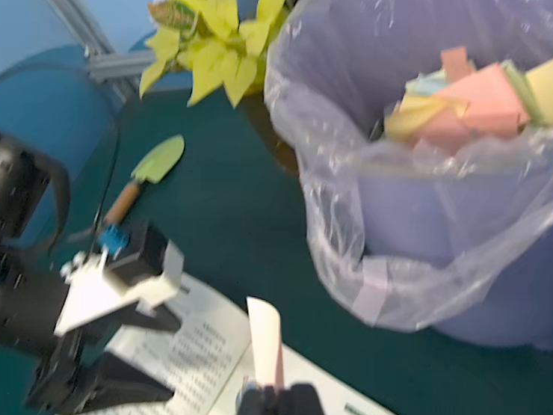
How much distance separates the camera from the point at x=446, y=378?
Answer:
Somewhere near 46.6 centimeters.
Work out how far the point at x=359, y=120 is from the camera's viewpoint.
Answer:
Estimated at 47.3 centimeters.
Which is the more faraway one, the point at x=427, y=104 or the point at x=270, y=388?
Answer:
The point at x=427, y=104 is the farther one.
